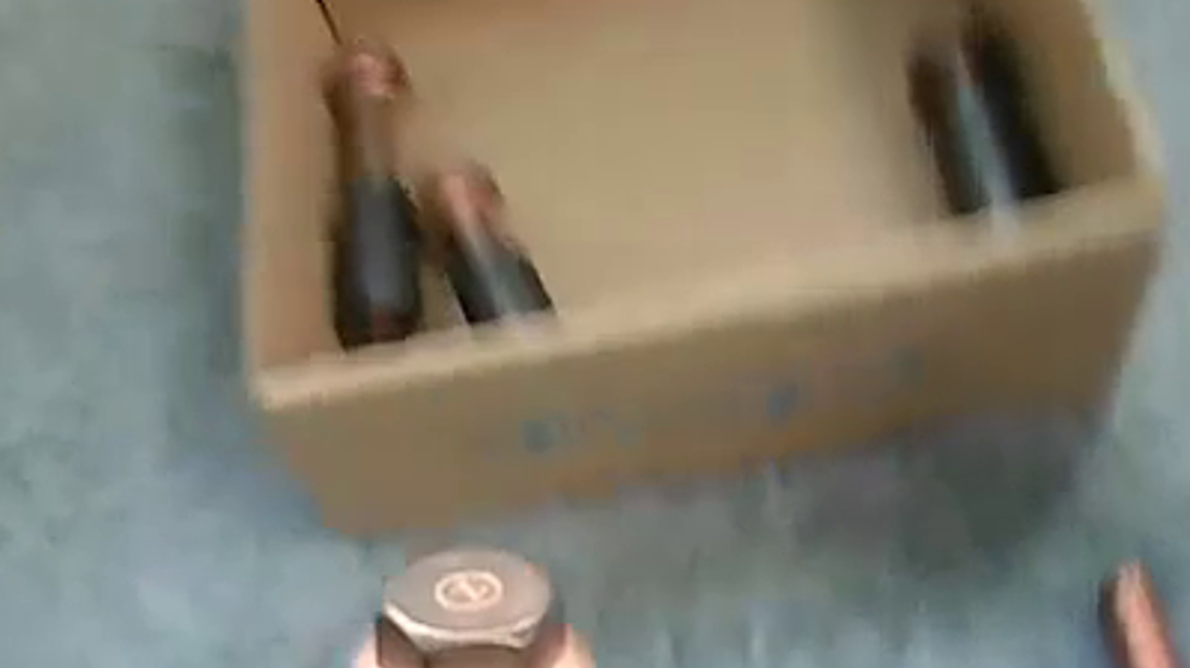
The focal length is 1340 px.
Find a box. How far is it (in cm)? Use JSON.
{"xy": [663, 13], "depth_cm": 31.4}
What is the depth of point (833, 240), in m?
0.275
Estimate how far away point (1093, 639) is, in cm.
22.8
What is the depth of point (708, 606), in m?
0.249
